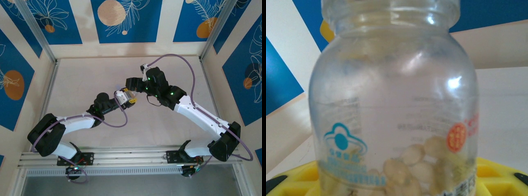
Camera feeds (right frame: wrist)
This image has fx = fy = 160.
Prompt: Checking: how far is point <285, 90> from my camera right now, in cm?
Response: 47.9 cm

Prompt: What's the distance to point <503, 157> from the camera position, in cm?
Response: 28.1 cm

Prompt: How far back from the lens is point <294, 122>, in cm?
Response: 49.9 cm

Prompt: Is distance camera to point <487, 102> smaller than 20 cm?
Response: nope

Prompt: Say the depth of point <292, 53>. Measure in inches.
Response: 19.4 in

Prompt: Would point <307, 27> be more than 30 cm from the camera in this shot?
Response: yep

